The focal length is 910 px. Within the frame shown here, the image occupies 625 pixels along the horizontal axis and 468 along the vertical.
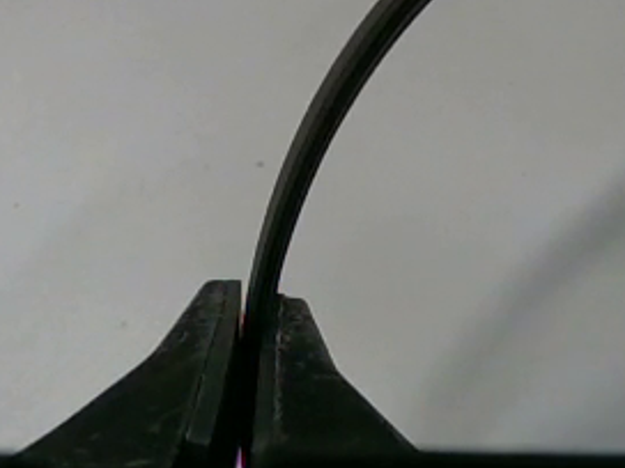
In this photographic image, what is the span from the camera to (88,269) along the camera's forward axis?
0.383m

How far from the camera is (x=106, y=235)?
0.386m

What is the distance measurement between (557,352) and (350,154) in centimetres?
11.5

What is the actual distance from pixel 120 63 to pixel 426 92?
13.9 cm

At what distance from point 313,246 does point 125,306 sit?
0.082 meters

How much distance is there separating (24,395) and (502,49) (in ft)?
0.810

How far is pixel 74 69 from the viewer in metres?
0.411

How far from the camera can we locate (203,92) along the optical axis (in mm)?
398

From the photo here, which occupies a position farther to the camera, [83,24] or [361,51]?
[83,24]

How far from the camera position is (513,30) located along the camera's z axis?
0.384 m

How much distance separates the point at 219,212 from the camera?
15.01 inches

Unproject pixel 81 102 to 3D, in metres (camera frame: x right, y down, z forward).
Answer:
(-0.105, -0.060, 0.406)

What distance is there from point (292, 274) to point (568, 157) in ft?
0.396

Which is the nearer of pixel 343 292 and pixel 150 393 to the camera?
pixel 150 393

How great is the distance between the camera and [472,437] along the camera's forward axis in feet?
1.118

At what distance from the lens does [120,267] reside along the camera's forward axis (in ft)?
1.250

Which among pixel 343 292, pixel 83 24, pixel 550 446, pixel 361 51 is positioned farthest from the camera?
pixel 83 24

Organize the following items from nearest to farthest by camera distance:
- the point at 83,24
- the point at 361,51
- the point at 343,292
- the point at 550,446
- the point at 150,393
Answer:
the point at 150,393 < the point at 361,51 < the point at 550,446 < the point at 343,292 < the point at 83,24

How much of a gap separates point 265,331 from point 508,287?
24.4 centimetres

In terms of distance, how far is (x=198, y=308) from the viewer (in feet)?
0.443

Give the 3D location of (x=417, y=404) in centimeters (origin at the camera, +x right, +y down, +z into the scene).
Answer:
(4.0, 6.5, 34.7)

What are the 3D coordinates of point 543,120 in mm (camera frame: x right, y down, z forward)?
(94, -47, 371)

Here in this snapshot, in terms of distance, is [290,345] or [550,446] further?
[550,446]
